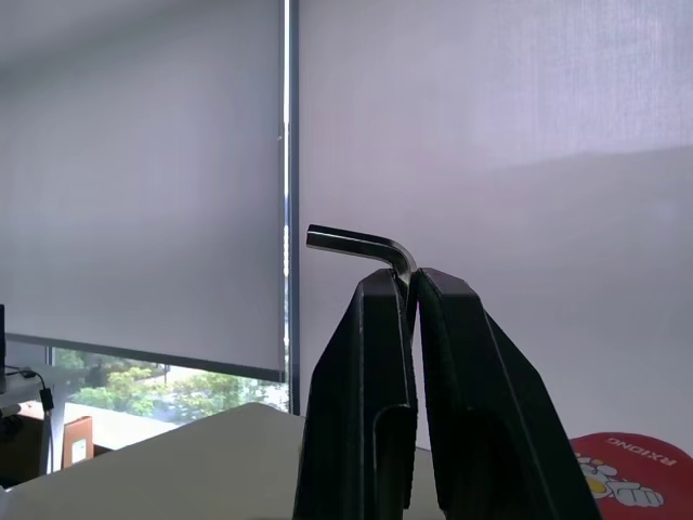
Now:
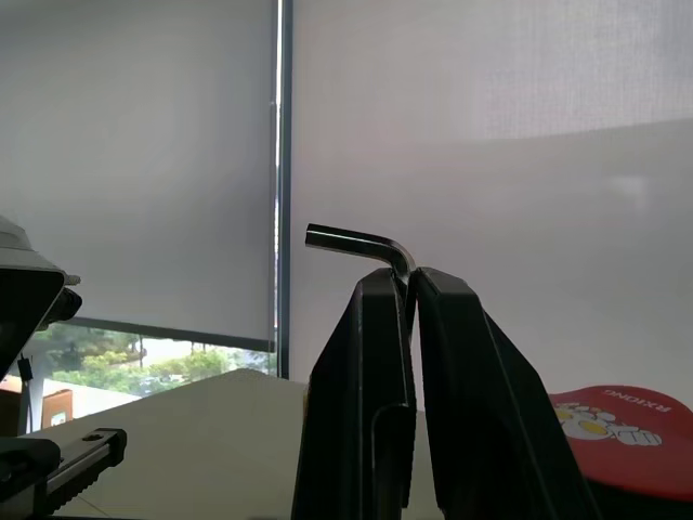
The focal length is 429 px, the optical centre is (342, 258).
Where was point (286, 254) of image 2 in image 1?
[296, 282]
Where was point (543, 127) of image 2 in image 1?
[548, 153]
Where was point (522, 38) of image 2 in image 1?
[524, 64]
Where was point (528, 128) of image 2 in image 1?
[534, 154]
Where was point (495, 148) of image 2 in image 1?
[500, 175]
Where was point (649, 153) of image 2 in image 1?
[660, 178]
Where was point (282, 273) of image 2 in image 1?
[292, 302]
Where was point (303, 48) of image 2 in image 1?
[308, 79]
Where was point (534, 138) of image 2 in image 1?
[540, 164]
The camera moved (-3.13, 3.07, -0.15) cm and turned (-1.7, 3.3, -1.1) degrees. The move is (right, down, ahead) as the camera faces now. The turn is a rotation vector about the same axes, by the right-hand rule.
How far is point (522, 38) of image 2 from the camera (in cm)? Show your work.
In image 1: (524, 64)
Lens distortion: small
Corrected for the turn = (524, 64) rotated by (1.7, -3.3, 1.1) degrees = (502, 56)
Shift in x = 502 - 522 = -20 px
Pixels from centre = 502 - 342 = 160 px
Depth = (focal length · move right - pixels from centre · move ahead) / shift = (429 · (-3.13) - 160 · (-0.15)) / (-20) = (-1342.77 - (-24)) / (-20) = -1318.77 / (-20) = 65.9 cm
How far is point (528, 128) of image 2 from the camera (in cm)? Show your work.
In image 1: (534, 154)
Lens distortion: small
Corrected for the turn = (534, 154) rotated by (1.7, -3.3, 1.1) degrees = (508, 146)
Shift in x = 508 - 528 = -20 px
Pixels from centre = 508 - 342 = 166 px
Depth = (focal length · move right - pixels from centre · move ahead) / shift = (429 · (-3.13) - 166 · (-0.15)) / (-20) = (-1342.77 - (-24.9)) / (-20) = -1317.87 / (-20) = 65.9 cm
